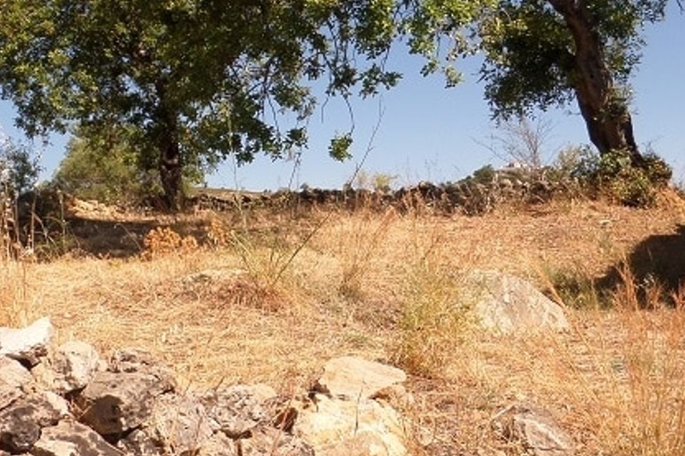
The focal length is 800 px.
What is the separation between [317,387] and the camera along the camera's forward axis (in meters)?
3.59

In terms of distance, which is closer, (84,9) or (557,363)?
(557,363)

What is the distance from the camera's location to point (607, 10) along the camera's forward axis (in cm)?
1203

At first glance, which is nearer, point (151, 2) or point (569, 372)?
point (569, 372)

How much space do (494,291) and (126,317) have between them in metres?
2.59

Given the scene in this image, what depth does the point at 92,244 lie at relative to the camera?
8.10 metres

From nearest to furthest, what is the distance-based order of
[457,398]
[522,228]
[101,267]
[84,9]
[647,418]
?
1. [647,418]
2. [457,398]
3. [101,267]
4. [522,228]
5. [84,9]

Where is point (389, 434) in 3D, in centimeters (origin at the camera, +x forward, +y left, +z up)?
(352, -20, -89)

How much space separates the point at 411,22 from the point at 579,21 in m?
5.53

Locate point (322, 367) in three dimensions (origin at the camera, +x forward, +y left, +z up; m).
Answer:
(3.97, 0.10, -0.68)

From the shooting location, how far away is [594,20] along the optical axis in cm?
1222

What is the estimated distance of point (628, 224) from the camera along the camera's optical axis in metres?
9.89

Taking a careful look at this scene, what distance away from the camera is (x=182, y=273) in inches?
228

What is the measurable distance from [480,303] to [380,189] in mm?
5527

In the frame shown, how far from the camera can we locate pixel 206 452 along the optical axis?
304 cm

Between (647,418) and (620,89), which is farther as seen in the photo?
(620,89)

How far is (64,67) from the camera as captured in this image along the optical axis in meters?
11.2

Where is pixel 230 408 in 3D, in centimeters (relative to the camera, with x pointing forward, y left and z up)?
(321, 45, -72)

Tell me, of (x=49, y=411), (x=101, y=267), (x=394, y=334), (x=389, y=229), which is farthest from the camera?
(x=389, y=229)

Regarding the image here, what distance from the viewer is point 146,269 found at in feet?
20.2

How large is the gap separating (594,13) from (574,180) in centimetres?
266

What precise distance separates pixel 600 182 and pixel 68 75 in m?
7.77

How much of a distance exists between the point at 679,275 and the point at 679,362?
455 cm
